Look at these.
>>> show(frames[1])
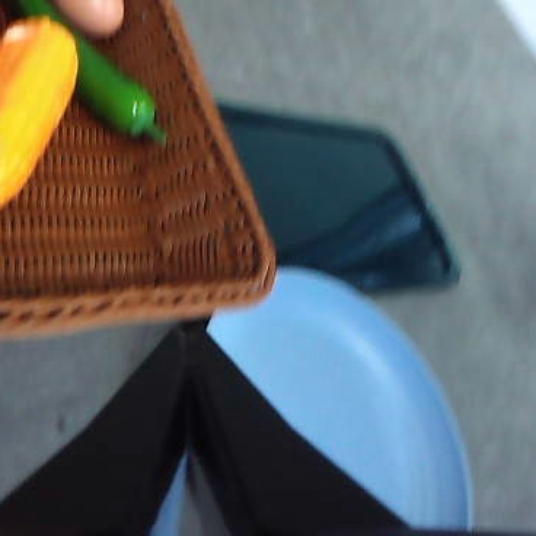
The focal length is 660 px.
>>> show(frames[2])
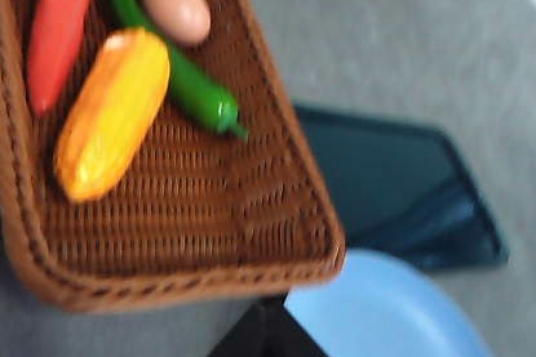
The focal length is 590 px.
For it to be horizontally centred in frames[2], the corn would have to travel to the right.
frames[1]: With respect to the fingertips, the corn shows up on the left side of the frame.
